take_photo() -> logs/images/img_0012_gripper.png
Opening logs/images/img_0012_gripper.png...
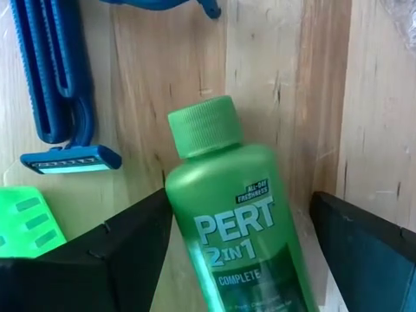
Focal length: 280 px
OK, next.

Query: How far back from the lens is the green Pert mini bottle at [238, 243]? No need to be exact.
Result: 8 centimeters.
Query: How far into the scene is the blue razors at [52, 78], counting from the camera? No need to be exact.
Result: 11 centimeters.
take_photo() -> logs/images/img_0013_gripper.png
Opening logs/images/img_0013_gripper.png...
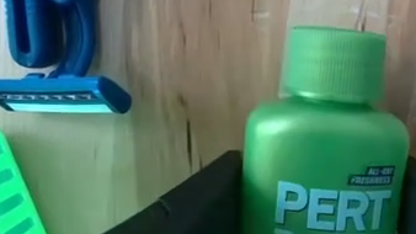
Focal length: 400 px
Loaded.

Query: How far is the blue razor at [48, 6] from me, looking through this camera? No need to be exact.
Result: 11 centimeters.
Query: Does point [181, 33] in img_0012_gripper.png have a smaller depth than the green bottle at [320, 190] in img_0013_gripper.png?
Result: No.
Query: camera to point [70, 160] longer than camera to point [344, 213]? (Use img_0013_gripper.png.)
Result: Yes.
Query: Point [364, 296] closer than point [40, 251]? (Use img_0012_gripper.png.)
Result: Yes.
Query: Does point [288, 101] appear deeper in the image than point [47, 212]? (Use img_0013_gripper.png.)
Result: No.
